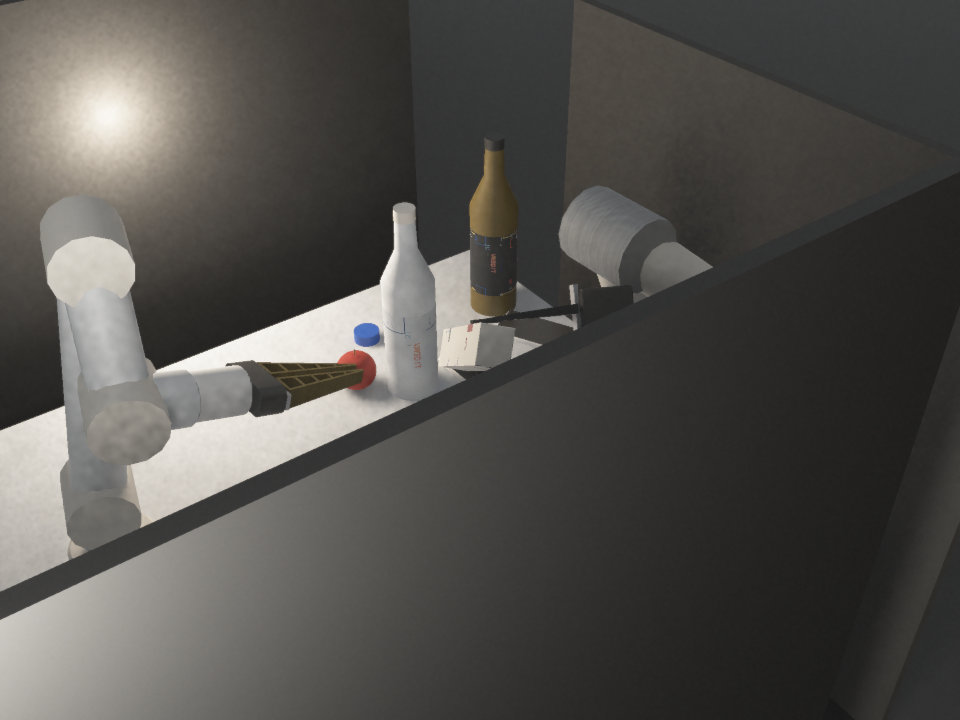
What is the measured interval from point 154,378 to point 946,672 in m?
1.551

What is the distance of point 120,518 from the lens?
1.227 m

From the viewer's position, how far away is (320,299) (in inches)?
79.05

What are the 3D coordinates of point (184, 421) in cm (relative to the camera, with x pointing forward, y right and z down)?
(112.4, -31.3, 6.5)

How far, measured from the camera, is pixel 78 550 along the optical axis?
1286mm

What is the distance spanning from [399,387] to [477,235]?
278 mm

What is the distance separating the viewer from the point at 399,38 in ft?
5.982

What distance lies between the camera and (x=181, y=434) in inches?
59.31

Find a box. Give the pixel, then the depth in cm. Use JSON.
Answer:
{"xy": [476, 346], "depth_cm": 113.2}

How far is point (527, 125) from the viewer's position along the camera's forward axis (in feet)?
12.337

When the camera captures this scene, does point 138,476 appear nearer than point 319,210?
Yes

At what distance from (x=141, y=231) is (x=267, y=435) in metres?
0.449

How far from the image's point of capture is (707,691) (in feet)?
4.102

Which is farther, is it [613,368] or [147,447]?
[147,447]

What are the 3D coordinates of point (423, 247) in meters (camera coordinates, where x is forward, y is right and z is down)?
(3.109, -0.165, -0.329)

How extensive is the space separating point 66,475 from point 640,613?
0.685 meters

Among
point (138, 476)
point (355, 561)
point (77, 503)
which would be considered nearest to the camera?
point (355, 561)

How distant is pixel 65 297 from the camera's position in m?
1.044
